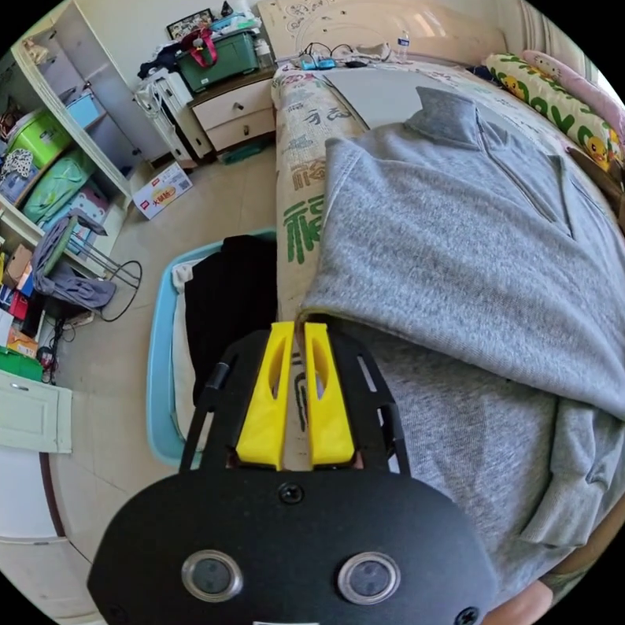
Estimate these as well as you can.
Input: I want to know how far the spot at column 157, row 259 is from the camera. Roughly is fine. Write numbers in words.
Output: one hundred centimetres
Input: I want to know how far the spot at column 295, row 279 is from the camera. Roughly is fine. Write numbers in words.
Output: twenty-four centimetres
Input: I want to know how far the spot at column 233, row 142 is from the camera. Roughly is fine. Write numbers in words.
Output: one hundred thirteen centimetres
Input: I want to know how far the spot at column 181, row 197 is from the camera. Roughly is fine. Write numbers in words.
Output: one hundred nineteen centimetres
